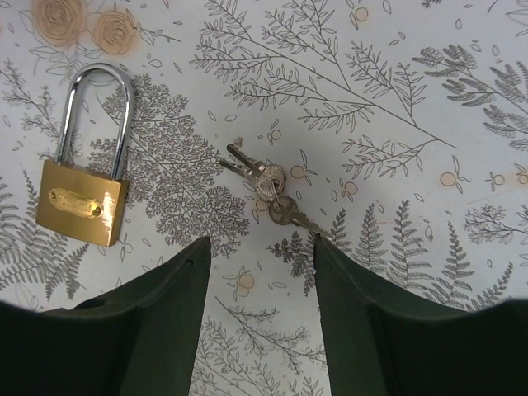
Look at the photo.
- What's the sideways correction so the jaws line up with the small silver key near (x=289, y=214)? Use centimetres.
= right 1.7
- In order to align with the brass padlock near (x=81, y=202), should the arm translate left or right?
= left
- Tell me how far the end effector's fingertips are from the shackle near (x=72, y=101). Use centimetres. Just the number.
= 16.5
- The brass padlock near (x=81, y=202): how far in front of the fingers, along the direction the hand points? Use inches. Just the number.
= 2.0
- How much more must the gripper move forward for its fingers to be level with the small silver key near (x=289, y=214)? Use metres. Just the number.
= 0.044
